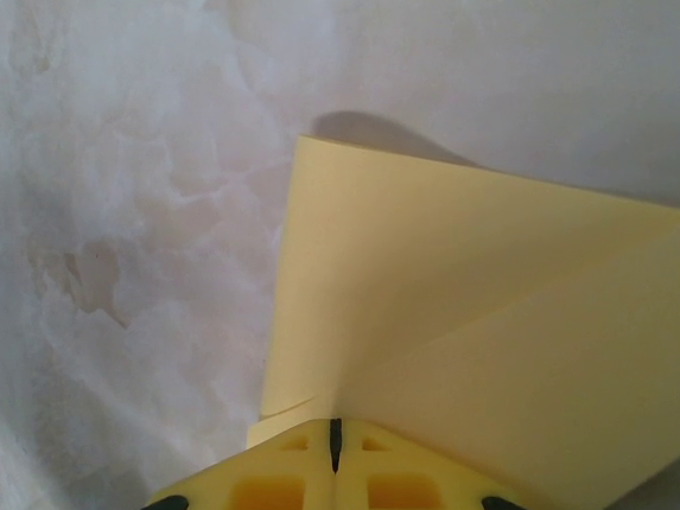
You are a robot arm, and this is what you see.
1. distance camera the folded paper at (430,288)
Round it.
The folded paper at (430,288) sits about 8 centimetres away.
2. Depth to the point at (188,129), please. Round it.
I'd say 12 centimetres.
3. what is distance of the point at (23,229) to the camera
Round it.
Its depth is about 19 centimetres.
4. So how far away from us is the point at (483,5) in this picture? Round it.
About 7 centimetres from the camera.
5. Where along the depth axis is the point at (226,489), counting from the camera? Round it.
It's roughly 7 centimetres from the lens.
